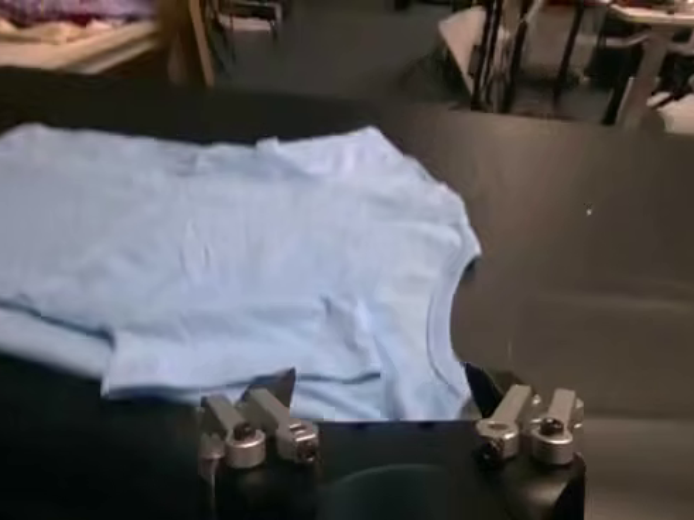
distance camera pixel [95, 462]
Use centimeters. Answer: Somewhere near 26.6 cm.
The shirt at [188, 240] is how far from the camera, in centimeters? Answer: Depth: 41.6 cm.
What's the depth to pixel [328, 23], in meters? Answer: It's about 4.721 m away.
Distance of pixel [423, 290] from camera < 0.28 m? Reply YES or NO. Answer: NO
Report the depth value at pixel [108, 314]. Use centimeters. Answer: Roughly 34.4 cm.
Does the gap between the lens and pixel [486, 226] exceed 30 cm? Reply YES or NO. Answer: YES
